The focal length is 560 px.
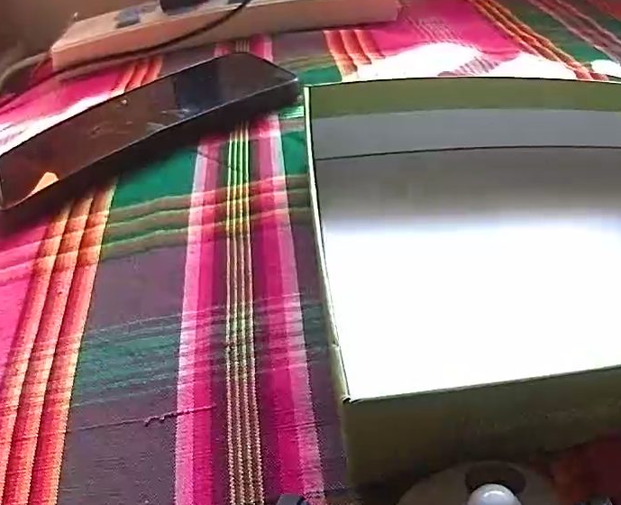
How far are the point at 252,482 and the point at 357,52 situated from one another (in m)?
0.279

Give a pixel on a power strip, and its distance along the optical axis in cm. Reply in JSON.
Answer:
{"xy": [227, 18], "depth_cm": 36.7}

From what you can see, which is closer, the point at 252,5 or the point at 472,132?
the point at 472,132

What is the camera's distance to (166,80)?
30.1cm

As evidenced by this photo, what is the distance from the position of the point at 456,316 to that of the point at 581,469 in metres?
0.059

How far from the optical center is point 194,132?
0.854ft

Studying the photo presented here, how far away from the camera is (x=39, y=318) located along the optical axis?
18.5 centimetres

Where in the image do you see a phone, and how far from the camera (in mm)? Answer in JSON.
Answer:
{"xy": [146, 126], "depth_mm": 257}

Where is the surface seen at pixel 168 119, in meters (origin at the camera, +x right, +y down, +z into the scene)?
(-0.070, -0.065, 0.260)

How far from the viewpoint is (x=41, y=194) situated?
230mm

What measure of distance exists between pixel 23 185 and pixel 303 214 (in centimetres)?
13.8

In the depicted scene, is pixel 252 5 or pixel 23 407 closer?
pixel 23 407

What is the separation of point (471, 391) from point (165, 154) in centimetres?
19.8

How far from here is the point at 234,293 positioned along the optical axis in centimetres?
18.2

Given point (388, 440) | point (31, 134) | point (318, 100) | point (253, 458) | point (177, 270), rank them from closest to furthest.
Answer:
point (388, 440) < point (253, 458) < point (177, 270) < point (318, 100) < point (31, 134)

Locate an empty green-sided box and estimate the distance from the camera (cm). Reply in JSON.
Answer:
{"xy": [588, 257], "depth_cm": 17.6}

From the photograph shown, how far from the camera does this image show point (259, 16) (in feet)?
1.223

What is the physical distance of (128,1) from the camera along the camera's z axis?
19.79 inches

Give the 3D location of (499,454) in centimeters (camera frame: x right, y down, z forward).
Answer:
(4.5, 4.8, 12.2)

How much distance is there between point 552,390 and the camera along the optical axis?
0.103 metres
